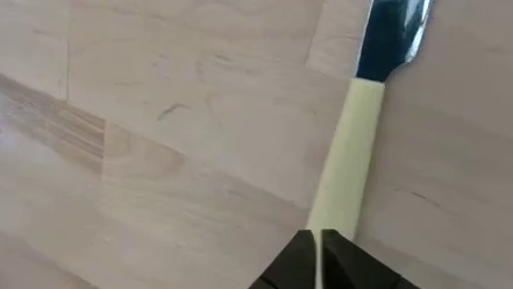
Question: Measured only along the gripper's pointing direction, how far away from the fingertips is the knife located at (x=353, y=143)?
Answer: About 0.7 inches along the axis.

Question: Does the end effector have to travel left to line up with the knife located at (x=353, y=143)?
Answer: no

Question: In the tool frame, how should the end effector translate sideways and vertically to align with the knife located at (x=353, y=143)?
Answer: Move the gripper 0.5 inches to the right and 1.0 inches up.

